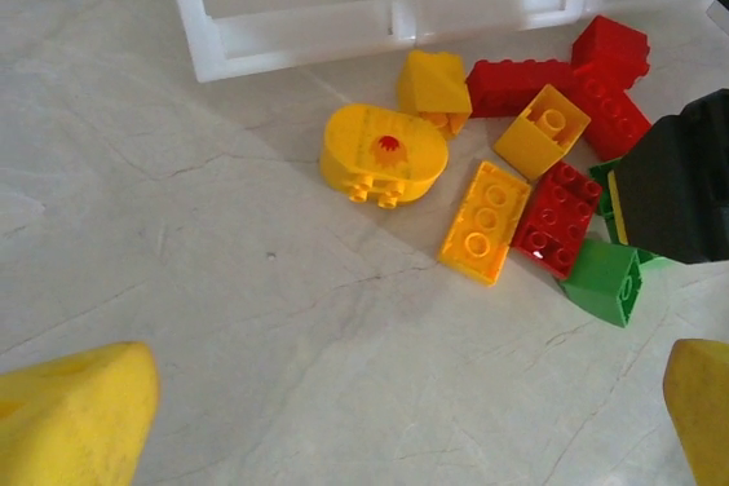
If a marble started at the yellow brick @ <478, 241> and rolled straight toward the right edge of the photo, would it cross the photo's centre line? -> no
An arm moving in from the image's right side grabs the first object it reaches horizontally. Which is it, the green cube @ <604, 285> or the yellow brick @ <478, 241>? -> the green cube
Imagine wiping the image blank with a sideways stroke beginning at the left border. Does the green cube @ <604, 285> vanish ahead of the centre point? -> no
